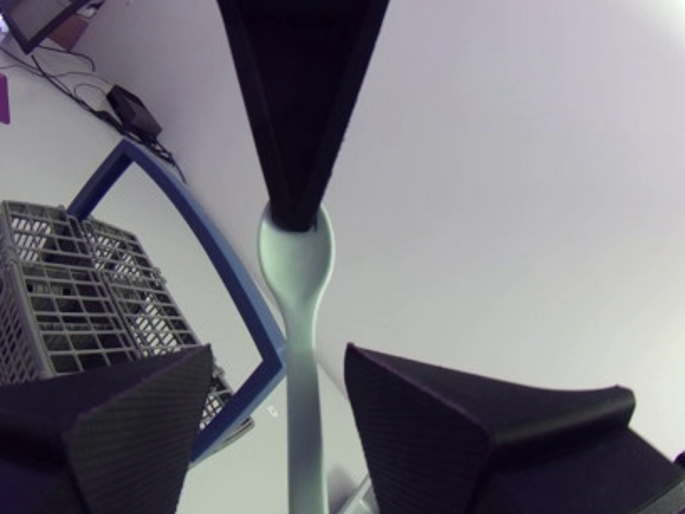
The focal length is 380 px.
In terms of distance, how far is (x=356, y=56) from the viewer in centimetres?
9.5

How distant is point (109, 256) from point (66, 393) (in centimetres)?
25.5

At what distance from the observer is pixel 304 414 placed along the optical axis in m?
0.099

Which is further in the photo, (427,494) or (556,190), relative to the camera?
(556,190)

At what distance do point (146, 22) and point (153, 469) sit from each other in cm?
175.4

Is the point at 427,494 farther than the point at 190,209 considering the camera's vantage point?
No

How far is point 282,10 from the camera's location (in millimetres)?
90

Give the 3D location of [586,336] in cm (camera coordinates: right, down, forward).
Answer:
(48.0, 15.1, 62.0)

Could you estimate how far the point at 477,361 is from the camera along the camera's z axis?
68.9 centimetres

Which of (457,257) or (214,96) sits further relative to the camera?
(214,96)

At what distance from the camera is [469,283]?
718 millimetres

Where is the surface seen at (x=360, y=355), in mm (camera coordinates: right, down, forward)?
(6, 28, 109)

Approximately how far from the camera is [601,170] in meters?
0.645

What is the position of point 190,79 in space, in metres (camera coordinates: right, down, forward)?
(-0.473, -0.578, 1.066)

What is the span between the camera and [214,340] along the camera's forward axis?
534 mm

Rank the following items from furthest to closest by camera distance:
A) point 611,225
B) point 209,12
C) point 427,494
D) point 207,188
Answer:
point 209,12, point 207,188, point 611,225, point 427,494

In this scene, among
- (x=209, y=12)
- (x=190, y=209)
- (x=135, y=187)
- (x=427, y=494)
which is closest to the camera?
(x=427, y=494)

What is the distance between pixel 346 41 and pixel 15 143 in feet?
2.063

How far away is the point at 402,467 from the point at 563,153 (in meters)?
0.792

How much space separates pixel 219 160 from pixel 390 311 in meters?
0.600

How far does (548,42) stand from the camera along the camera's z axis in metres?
0.706

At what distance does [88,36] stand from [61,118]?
56.52 inches

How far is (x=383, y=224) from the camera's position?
79.2 cm
